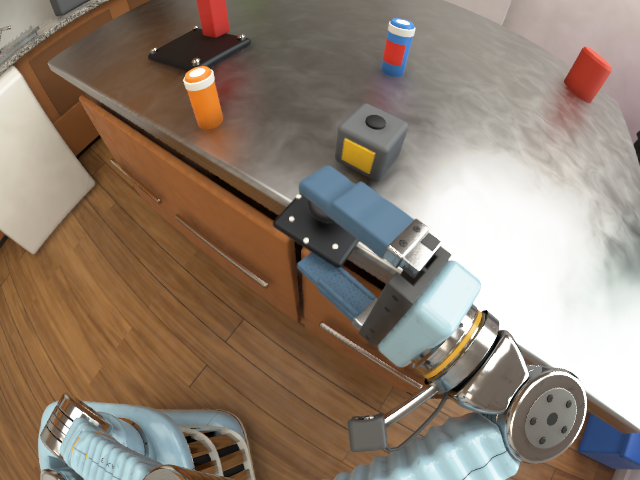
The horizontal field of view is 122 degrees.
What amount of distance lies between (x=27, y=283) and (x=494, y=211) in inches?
80.81

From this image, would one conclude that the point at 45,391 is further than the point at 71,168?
No

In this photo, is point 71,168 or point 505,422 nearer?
point 505,422

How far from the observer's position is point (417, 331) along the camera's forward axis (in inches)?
6.73

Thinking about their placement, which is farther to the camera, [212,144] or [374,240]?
[212,144]

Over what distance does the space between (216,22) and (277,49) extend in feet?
0.454

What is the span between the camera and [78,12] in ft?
2.954

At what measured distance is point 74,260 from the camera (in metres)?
1.198

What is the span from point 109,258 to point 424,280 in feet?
4.981

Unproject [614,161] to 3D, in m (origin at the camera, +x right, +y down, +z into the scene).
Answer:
(0.636, -0.170, 0.406)

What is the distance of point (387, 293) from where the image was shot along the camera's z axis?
173 millimetres

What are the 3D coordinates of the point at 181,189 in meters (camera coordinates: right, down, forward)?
(-0.287, -0.105, 0.570)

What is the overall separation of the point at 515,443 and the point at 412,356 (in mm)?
99

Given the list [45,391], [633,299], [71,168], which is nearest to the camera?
[633,299]

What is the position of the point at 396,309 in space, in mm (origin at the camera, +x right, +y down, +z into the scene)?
(47, 43, 176)

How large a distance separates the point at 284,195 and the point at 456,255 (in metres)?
0.191

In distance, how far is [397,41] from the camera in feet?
1.250

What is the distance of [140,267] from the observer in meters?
1.207

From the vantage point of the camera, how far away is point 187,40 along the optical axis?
47.5 centimetres

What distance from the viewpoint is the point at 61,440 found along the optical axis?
0.273 m

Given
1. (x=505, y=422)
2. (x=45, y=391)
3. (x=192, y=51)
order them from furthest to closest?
(x=45, y=391) → (x=192, y=51) → (x=505, y=422)

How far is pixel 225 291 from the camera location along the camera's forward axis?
118.0 cm

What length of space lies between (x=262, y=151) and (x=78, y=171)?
1.598 m
